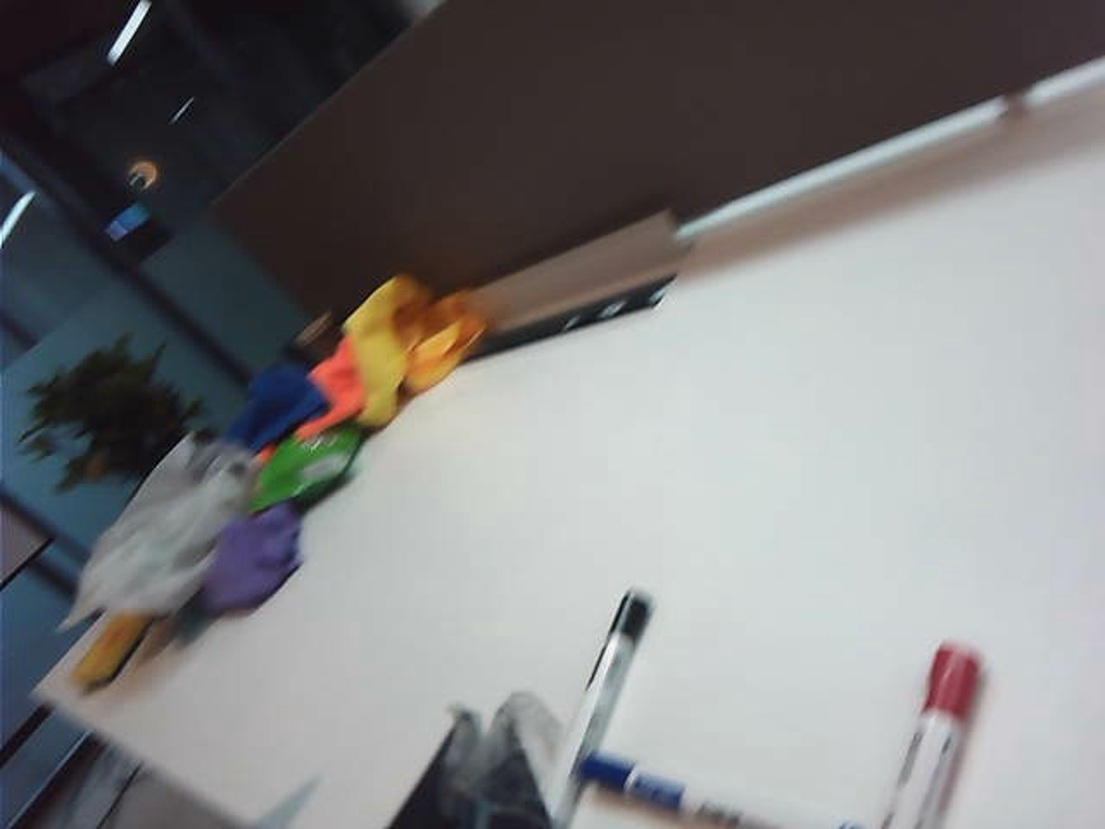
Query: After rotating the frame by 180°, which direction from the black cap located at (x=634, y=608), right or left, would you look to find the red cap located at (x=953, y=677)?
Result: left
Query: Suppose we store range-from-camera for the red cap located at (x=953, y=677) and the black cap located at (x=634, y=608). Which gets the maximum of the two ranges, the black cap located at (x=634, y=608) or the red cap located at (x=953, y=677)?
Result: the black cap
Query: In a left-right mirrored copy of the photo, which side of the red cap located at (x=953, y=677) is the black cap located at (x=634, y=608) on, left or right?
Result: right
